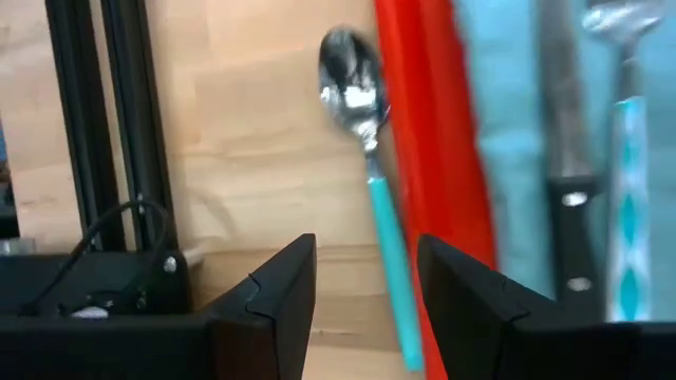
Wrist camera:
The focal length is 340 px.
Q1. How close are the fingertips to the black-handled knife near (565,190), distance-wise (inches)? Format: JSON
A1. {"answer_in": 4.5}

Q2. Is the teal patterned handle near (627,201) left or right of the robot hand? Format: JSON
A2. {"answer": "right"}

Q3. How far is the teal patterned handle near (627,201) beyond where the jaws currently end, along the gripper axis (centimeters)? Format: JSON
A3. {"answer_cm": 5.1}

